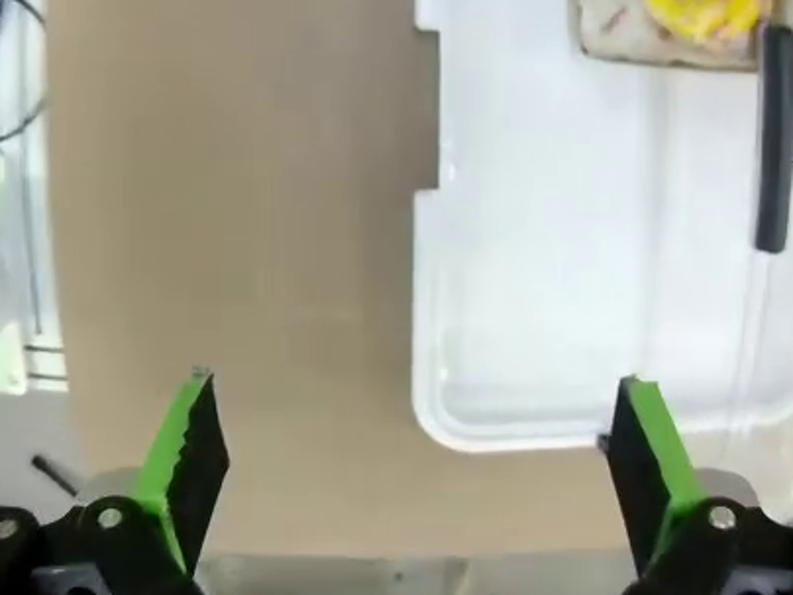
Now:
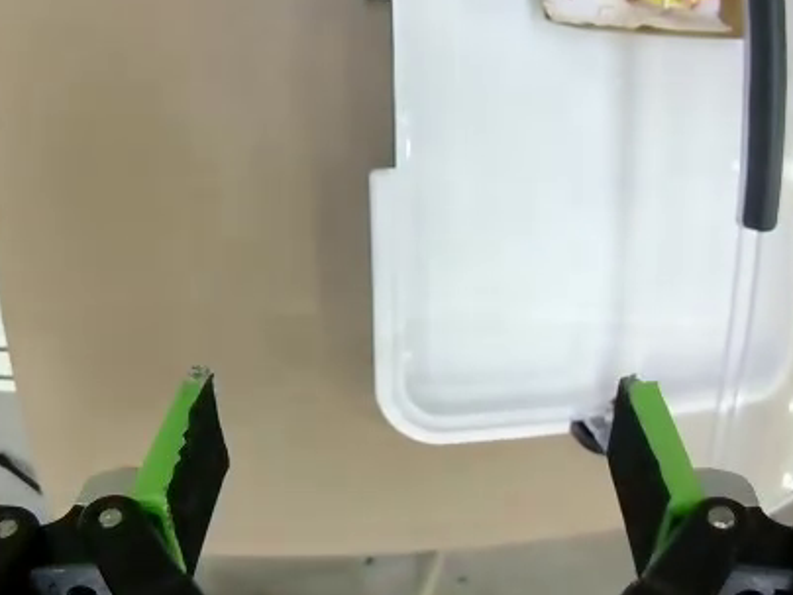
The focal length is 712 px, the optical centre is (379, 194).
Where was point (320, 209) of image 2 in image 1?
[368, 225]
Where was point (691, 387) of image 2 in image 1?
[707, 405]
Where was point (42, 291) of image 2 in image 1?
[100, 294]
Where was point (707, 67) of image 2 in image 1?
[735, 100]
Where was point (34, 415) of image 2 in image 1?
[81, 414]
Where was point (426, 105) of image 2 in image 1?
[470, 131]
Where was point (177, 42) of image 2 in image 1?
[238, 65]
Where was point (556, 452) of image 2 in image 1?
[584, 464]
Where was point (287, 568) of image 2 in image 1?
[316, 581]
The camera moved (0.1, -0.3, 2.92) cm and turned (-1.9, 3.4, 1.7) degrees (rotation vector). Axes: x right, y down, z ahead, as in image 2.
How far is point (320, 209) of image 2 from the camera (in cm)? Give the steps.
Match in image 1: (368, 225)
Lens distortion: small
Corrected for the turn = (368, 225) rotated by (1.9, -3.4, -1.7) degrees = (326, 202)
Disparity in y = 202 - 209 = -7 px, too small to triangulate
Depth by eye ≈ 43.5 cm
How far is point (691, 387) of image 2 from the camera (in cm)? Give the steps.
Match in image 1: (707, 405)
Lens distortion: too large to triangulate
Depth by eye ≈ 46.7 cm
